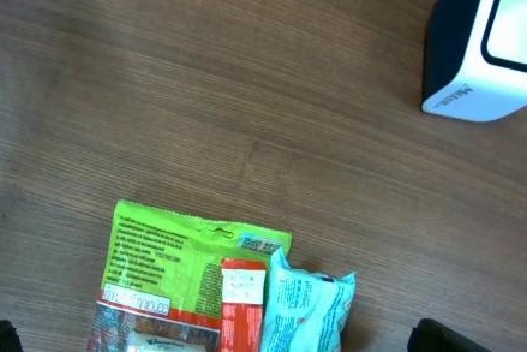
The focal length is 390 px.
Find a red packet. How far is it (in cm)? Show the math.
Location: (244, 273)
Endpoints: (221, 338), (260, 340)
Span in the image = sqrt((260 - 221)**2 + (340 - 338)**2) = 39 px
True span ~ 2.8 cm
Distance from the camera = focal length * true span / span in the image = 390 * 2.8 / 39 = 28.0 cm
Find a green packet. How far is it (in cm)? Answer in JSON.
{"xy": [169, 245], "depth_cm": 28.6}
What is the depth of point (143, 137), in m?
0.310
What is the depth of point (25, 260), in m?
0.283
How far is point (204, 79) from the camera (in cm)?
32.6
